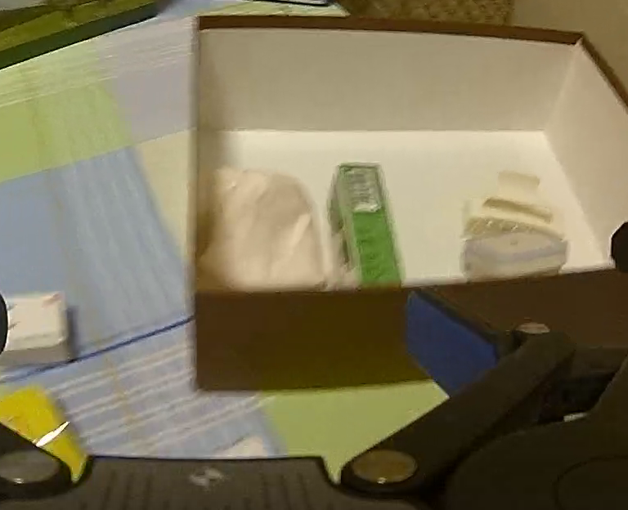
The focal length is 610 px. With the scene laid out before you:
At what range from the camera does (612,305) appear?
1.169ft

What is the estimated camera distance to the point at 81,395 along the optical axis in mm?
359

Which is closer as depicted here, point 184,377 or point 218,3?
point 184,377

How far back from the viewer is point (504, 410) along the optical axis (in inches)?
3.15

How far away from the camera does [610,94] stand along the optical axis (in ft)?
1.506

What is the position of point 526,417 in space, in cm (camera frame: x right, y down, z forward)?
(3.2, 2.5, 8.5)

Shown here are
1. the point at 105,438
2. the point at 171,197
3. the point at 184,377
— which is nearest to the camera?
the point at 105,438

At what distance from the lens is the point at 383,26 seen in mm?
455

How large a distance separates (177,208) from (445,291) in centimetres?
23.8

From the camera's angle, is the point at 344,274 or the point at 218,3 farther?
the point at 218,3

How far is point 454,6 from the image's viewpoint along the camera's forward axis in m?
0.923

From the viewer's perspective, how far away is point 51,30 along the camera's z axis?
535 millimetres

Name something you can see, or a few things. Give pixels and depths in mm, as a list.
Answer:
- brown storage box (306, 344): 331 mm
- small white packet (38, 329): 352 mm
- cream hair clip (514, 209): 470 mm
- green carton (367, 225): 401 mm

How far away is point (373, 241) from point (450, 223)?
0.122 metres

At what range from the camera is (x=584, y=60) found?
0.488 meters

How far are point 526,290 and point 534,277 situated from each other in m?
0.011

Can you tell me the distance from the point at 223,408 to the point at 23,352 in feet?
0.424

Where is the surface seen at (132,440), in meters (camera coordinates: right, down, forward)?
(-0.105, 0.115, 0.349)
